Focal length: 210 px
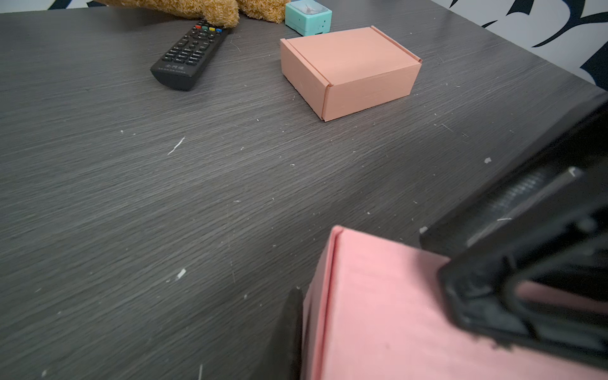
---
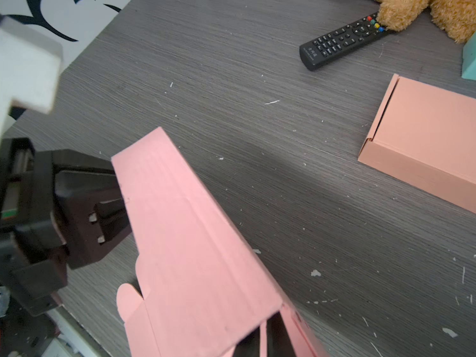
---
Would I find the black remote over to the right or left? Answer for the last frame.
right

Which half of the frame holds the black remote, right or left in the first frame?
left

